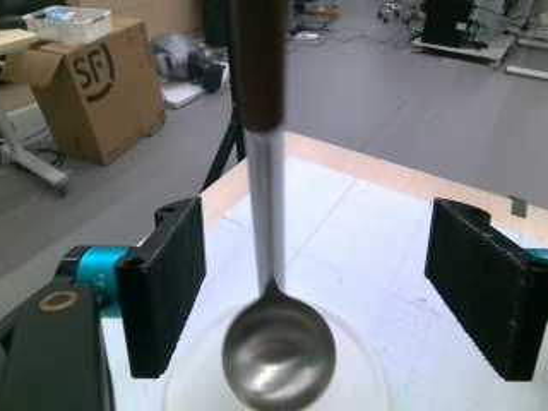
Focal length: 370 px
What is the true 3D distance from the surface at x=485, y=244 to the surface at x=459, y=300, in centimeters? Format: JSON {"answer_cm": 1.9}
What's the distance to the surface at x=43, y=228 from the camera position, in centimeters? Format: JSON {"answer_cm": 146.9}
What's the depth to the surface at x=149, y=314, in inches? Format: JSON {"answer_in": 2.7}
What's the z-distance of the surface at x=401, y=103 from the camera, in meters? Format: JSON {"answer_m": 2.306}
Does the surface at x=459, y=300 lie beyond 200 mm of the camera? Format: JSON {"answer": false}
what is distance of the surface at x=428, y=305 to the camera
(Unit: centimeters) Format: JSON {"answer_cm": 43.5}
